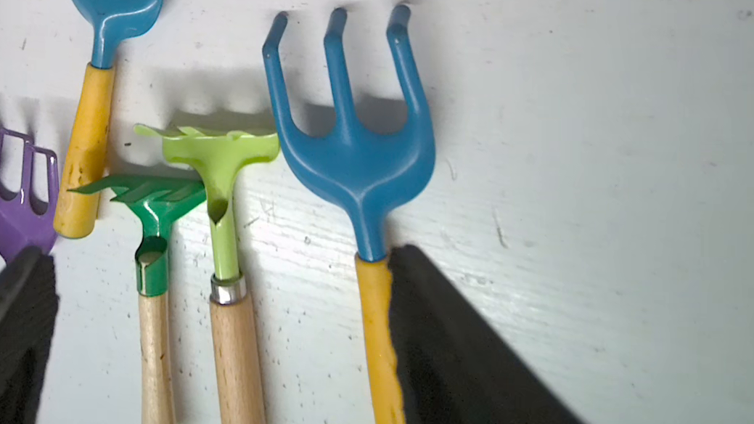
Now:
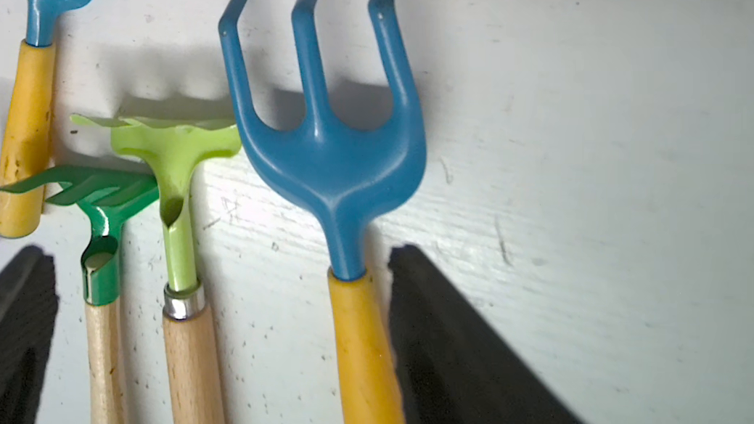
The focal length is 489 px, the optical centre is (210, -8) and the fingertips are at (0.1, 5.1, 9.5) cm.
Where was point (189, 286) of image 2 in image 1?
[232, 276]
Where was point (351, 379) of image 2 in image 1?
[377, 349]
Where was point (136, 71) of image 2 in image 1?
[185, 90]
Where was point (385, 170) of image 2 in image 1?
[403, 167]
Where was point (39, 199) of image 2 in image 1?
[95, 204]
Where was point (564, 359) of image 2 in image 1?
[552, 326]
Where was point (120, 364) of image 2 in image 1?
[168, 351]
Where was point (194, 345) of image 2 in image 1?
[238, 328]
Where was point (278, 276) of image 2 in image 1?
[310, 266]
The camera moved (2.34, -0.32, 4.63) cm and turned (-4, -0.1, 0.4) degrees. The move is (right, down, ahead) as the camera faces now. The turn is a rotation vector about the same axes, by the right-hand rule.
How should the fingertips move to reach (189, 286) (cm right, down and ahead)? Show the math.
Same point in image 1: (232, 276)
Lens distortion: small
Without the rotation = (232, 276) rotated by (4, 0.1, -0.4) degrees = (234, 232)
Parallax in y = 232 - 286 = -54 px
Pixels from centre = 232 - (-8) = 240 px
Depth = (focal length * move down - pixels from centre * move ahead) / parallax = (489 * (-0.32) - 240 * 4.63) / (-54) = (-156.48 - 1111.2) / (-54) = -1267.68 / (-54) = 23.5 cm
Right of the camera: about -1.0 cm
Down from the camera: about 13.2 cm
From the fingertips = (right, down, depth) - fingertips = (-1.0, 13.2, 23.5) - (0.1, 5.1, 9.5) = (-1.1, 8.1, 14.0) cm
Between the fingers? no
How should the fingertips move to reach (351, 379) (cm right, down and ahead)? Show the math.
Same point in image 1: (377, 349)
Lens distortion: small
Without the rotation = (377, 349) rotated by (4, 0.1, -0.4) degrees = (372, 298)
Parallax in y = 298 - 379 = -81 px
Pixels from centre = 298 - (-8) = 306 px
Depth = (focal length * move down - pixels from centre * move ahead) / parallax = (489 * (-0.32) - 306 * 4.63) / (-81) = (-156.48 - 1416.78) / (-81) = -1573.26 / (-81) = 19.4 cm
Right of the camera: about 5.6 cm
Down from the camera: about 14.3 cm
From the fingertips = (right, down, depth) - fingertips = (5.6, 14.3, 19.4) - (0.1, 5.1, 9.5) = (5.5, 9.2, 9.9) cm
Between the fingers? no
